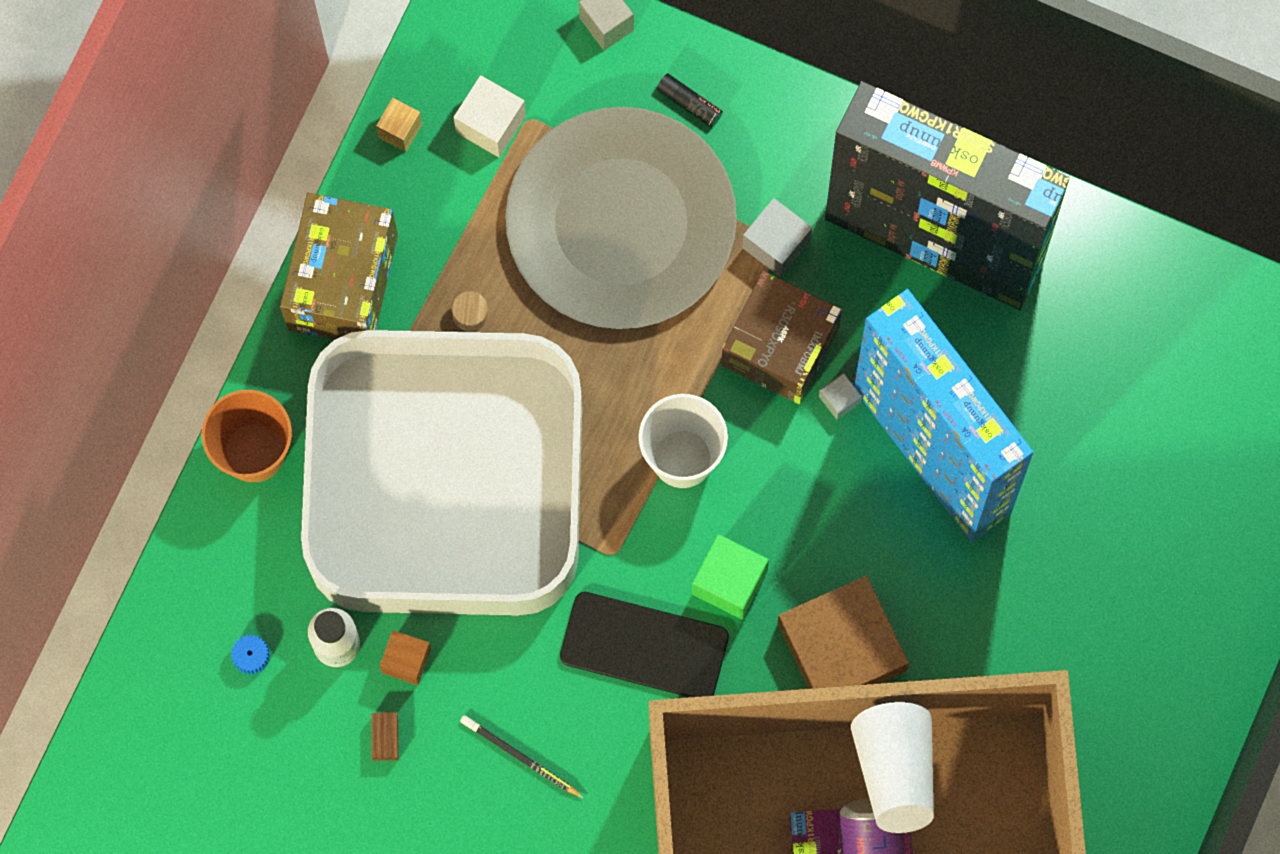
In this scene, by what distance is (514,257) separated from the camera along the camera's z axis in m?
4.322

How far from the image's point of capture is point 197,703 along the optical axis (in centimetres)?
424.0

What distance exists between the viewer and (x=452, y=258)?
434.3 centimetres

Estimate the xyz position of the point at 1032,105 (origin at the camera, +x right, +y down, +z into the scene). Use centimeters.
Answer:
(41.8, -34.3, 455.3)

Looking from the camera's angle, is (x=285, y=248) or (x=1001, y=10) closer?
(x=1001, y=10)

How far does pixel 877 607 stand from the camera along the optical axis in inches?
165.80

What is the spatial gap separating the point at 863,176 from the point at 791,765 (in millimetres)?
585

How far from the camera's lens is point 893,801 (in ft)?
13.160

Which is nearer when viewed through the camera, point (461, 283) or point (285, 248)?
point (461, 283)

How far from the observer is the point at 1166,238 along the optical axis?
171.08 inches

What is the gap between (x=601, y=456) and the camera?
4.293 metres

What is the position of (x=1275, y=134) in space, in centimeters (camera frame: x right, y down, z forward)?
(64.2, -29.5, 431.6)

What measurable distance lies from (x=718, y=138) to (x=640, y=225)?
4.87 inches

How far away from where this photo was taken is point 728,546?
4.216m

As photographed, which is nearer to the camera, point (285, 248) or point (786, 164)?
point (786, 164)

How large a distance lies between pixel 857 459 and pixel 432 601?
45.5 centimetres

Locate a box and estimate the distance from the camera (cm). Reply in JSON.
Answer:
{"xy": [941, 416], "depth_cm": 401.9}

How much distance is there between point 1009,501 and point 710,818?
429mm
